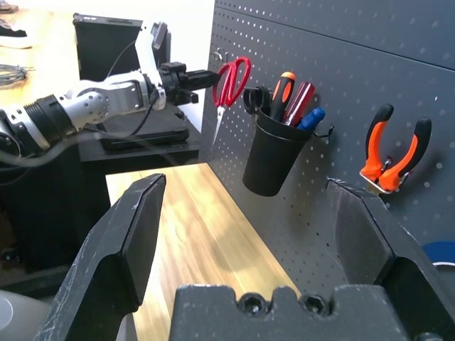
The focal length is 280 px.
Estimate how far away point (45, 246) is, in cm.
106.3
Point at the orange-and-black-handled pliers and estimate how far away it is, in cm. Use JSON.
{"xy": [387, 180], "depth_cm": 30.8}
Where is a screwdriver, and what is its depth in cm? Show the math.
Location: (285, 87)
Edge pixels: (273, 93), (290, 98)
Apparent size = √((290 − 273)² + (98 − 93)²) = 18 px
Real size ≈ 2.5 cm
Depth = focal length × real size ÷ apparent size = 280 × 2.5 ÷ 18 = 38.9 cm
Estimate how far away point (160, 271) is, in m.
0.526
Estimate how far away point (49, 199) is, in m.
0.933
